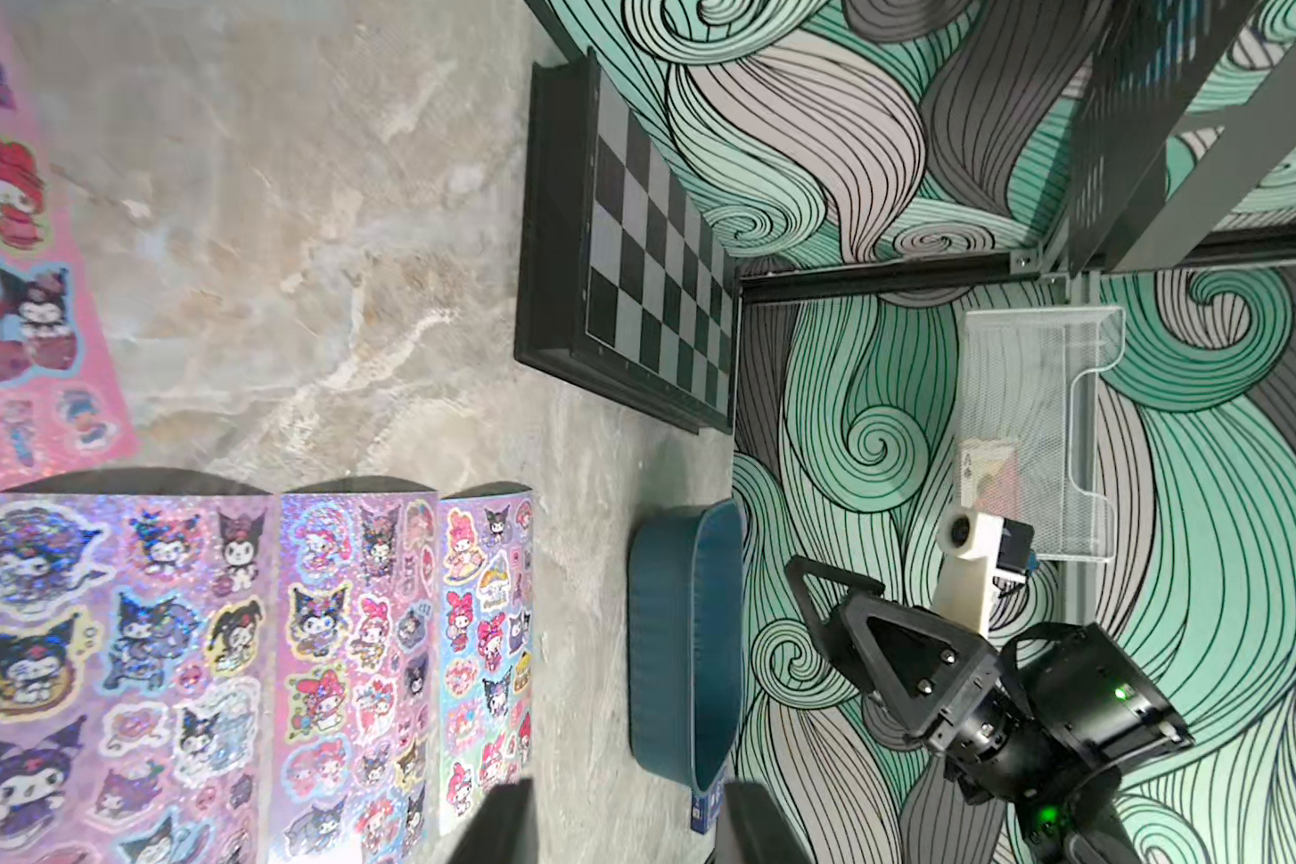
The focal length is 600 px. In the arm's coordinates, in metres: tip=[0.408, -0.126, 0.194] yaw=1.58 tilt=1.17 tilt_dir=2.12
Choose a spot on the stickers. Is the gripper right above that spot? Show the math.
Stickers: at (108, 708)
Spot straight below the gripper: (65, 659)
Error right in the image ≈ 0.011 m
Error up in the image ≈ -0.017 m
Image right, in the arm's axes = (cos(yaw), sin(yaw)) = (cos(1.58), sin(1.58)) = (-0.009, 1.000)
Image up, in the arm's axes = (-sin(yaw), cos(yaw)) = (-1.000, -0.009)
Move = error right × image right + error up × image up = 0.011 × (-0.009, 1.000) + (-0.017) × (-1.000, -0.009) = (0.017, 0.011) m
New position = tip + move = (0.408, -0.126) + (0.017, 0.011) = (0.425, -0.115) m
Length of the move = √(0.017² + 0.011²) = 0.02025 m
Lined up (within 0.02 m)? 0.02025 ≥ 0.02, so no
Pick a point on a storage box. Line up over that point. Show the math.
Storage box: at (666, 642)
Spot straight below the gripper: (65, 659)
Error right in the image ≈ 0.384 m
Error up in the image ≈ -0.080 m, after correcting for the viewing angle (in raw pixels, the point is above the landing spot)
Image right, in the arm's axes = (cos(yaw), sin(yaw)) = (cos(1.58), sin(1.58)) = (-0.009, 1.000)
Image up, in the arm's axes = (-sin(yaw), cos(yaw)) = (-1.000, -0.009)
Move = error right × image right + error up × image up = 0.384 × (-0.009, 1.000) + (-0.080) × (-1.000, -0.009) = (0.077, 0.385) m
New position = tip + move = (0.408, -0.126) + (0.077, 0.385) = (0.485, 0.259) m
Length of the move = √(0.077² + 0.385²) = 0.393 m
Lined up already (within 0.02 m)? 0.393 ≥ 0.02, so no
